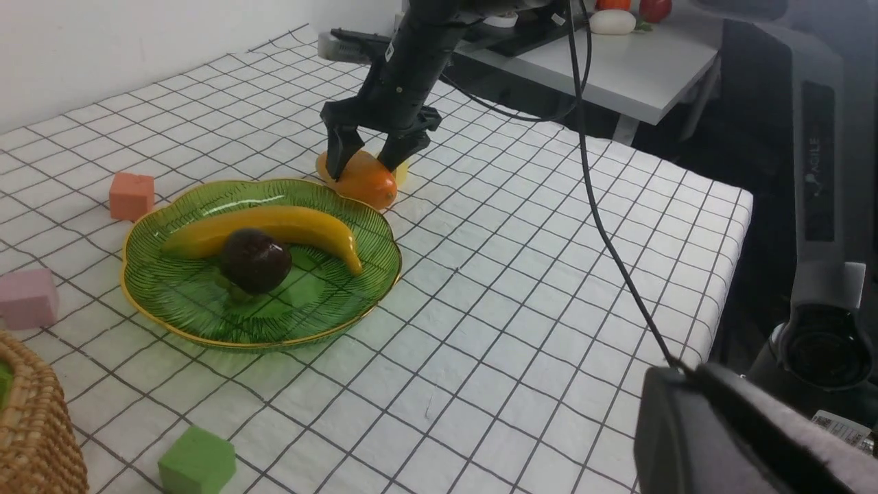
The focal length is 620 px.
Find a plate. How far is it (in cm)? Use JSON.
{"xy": [321, 299], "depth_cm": 59.5}
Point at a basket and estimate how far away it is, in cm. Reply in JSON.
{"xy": [41, 453], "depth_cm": 32.1}
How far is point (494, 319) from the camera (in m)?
0.628
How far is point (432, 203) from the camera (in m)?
0.788
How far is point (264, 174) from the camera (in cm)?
77.8
